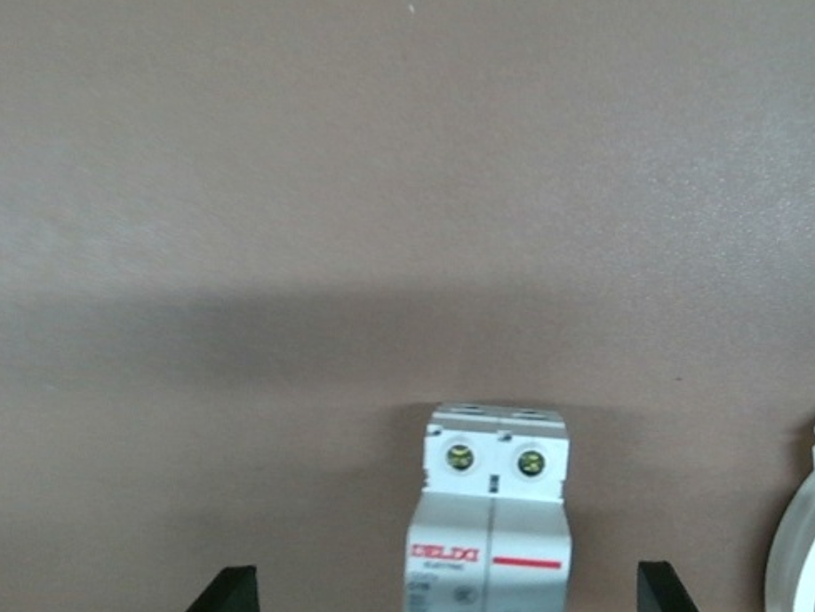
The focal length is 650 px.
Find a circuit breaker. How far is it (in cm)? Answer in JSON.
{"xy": [489, 547], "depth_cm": 14.5}
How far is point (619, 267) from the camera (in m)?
0.194
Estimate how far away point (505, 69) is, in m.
0.188
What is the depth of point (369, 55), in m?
0.189
